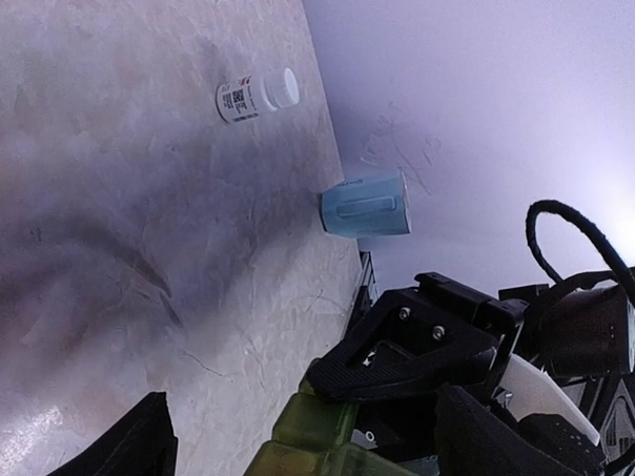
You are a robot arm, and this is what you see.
Say right or left: where are the gripper jaws relative to the white cap at [281, 82] in the photo?
Answer: right
Measured from the camera's view, what's the offset of the white cap at [281, 82] from the white bottle at [258, 95] in left/right, up/down and forward/back? Answer in centimeters. Count right and down and forward as positive.
Answer: (1.7, -0.8, -0.6)
